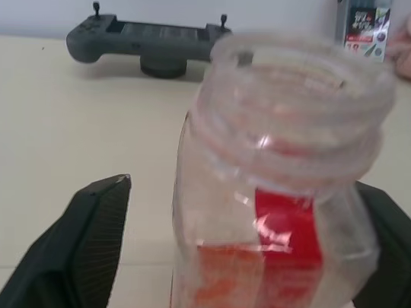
Input: Point (163, 42) — depth in inches?
Output: That's 13.7 inches.
Input: i need the depth for point (119, 48)
Use inches.
Output: I'd say 13.5 inches.
Input: Which of point (140, 80) and point (102, 201) is at the greater distance from the camera?
Output: Point (140, 80) is the more distant one.
Input: Which one is closer up, point (346, 12) or point (62, 223)?
Output: Point (62, 223) is closest.
Input: Depth to point (366, 5), please. Use inches.
Output: Its depth is about 17.2 inches.
